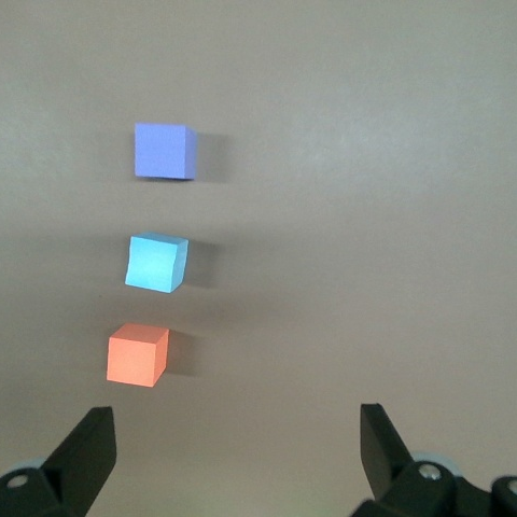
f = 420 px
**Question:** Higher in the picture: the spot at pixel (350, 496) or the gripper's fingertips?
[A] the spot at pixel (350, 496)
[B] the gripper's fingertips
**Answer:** [B]

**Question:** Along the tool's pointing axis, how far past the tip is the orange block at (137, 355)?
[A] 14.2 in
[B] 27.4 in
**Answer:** [A]

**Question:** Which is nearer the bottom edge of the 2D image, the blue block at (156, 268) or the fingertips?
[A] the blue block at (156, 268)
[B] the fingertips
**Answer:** [B]

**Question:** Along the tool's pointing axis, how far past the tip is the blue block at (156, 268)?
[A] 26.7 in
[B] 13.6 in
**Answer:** [B]

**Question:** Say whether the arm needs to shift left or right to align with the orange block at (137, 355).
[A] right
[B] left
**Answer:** [B]

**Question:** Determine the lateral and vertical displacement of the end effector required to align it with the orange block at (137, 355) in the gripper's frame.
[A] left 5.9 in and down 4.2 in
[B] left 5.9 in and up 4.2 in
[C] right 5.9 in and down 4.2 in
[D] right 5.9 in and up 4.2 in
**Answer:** [A]

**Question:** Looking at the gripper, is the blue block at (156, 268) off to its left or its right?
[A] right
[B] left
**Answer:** [B]

